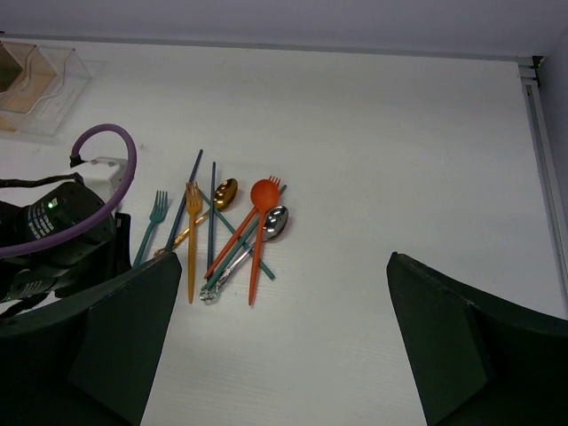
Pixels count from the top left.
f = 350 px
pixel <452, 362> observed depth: 9.0 cm.
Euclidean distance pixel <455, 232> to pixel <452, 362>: 42.6 cm.
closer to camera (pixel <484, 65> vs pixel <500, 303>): Pixel <500, 303>.
